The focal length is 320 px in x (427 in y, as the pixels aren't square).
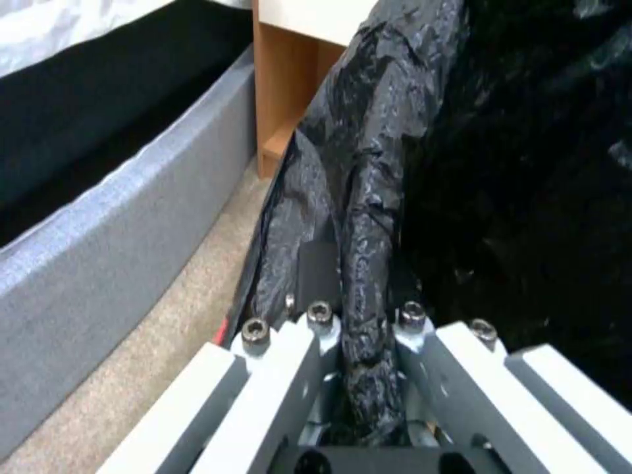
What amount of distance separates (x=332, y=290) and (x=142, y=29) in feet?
1.56

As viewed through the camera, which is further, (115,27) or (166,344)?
(166,344)

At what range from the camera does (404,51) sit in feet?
0.39

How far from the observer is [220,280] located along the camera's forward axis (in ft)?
1.89

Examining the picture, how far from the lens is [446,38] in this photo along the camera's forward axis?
0.12 meters

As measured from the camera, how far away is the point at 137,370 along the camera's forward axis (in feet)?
1.55

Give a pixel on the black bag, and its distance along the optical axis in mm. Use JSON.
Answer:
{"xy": [365, 216], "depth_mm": 102}

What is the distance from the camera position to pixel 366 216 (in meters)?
0.10

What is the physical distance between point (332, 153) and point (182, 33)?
0.49 m

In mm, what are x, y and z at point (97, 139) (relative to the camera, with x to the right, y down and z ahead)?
(-286, -94, 418)

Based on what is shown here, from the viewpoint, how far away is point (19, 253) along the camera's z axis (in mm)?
352

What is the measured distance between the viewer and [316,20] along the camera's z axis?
0.54 metres

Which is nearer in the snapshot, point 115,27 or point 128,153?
point 115,27

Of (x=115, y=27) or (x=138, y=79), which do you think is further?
(x=138, y=79)

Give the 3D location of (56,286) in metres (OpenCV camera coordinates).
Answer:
(-0.309, 0.045, 0.380)

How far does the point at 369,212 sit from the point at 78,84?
430 mm

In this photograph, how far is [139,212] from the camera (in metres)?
0.46

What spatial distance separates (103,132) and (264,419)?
18.42 inches
